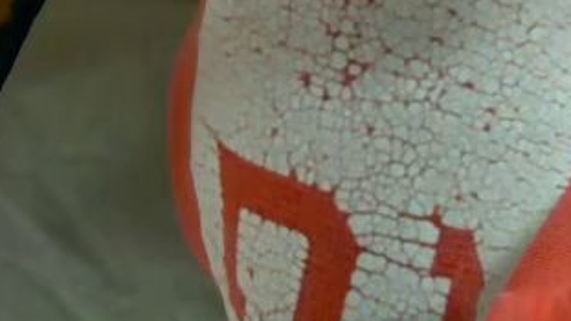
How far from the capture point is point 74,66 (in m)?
0.295

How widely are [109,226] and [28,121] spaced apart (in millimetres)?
63

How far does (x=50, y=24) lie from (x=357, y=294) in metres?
0.277

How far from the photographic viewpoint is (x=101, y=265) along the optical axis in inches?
11.08

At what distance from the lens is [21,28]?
372 mm

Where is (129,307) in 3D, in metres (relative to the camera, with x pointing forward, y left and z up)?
(0.278, 0.068, -0.065)

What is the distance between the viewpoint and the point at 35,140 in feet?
0.950

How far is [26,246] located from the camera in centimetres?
28.1

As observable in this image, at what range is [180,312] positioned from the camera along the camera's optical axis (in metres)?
0.277

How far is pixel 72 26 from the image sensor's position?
0.982 feet

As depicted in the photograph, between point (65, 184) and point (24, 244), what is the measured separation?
3.1 centimetres

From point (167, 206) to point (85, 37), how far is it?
93 mm

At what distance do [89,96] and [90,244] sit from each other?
6.9 centimetres

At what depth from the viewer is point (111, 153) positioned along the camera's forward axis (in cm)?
28.8

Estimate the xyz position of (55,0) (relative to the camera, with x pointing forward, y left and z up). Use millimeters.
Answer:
(303, 113, 80)

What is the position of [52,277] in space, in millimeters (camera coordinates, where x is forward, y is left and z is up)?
(280, 102, -52)

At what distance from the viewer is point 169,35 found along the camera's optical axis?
29.4 centimetres
